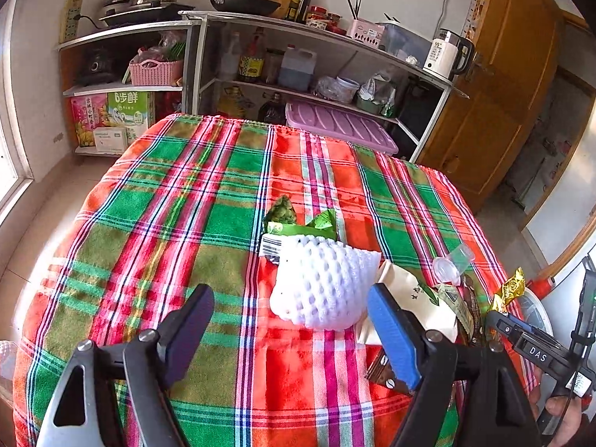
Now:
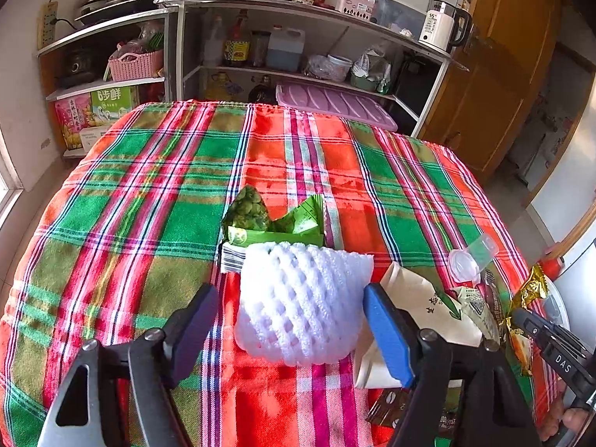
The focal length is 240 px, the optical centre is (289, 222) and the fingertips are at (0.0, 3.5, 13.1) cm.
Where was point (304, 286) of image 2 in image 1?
[327, 272]
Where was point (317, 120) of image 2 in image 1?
[328, 144]
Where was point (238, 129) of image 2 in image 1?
[261, 147]
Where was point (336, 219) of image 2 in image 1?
[342, 226]
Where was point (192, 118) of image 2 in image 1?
[221, 133]
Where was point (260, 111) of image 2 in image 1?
[279, 132]
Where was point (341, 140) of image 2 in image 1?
[348, 163]
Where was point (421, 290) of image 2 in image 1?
[407, 281]
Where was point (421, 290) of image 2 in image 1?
[407, 282]
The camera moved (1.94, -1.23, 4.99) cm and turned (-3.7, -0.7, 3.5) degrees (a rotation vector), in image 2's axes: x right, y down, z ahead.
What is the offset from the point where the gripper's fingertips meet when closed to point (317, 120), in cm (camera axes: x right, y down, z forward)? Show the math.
In image 1: (328, 144)
Lens distortion: too large to triangulate
Estimated depth ~ 30.3 cm
Right of the camera ~ 3.8 cm
Down from the camera ~ -13.8 cm
Offset = (right, down, depth) - fingertips = (3.8, -13.8, 30.3) - (0.0, 3.5, 13.1) = (3.8, -17.3, 17.2) cm
Would closing now pinch that exact spot? no
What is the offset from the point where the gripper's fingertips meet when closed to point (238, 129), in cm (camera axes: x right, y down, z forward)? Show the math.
In image 1: (261, 147)
Lens distortion: too large to triangulate
Estimated depth ~ 26.6 cm
Right of the camera ~ -6.1 cm
Down from the camera ~ -11.1 cm
Offset = (right, down, depth) - fingertips = (-6.1, -11.1, 26.6) - (0.0, 3.5, 13.1) = (-6.1, -14.6, 13.5) cm
Would closing now pinch that exact spot? no
